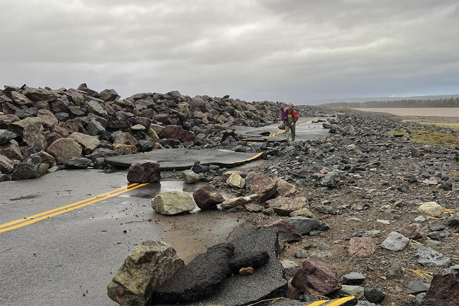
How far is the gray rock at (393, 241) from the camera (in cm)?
399.0
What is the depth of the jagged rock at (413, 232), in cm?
420.3
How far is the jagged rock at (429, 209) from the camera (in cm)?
513.7
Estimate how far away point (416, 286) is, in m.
3.055
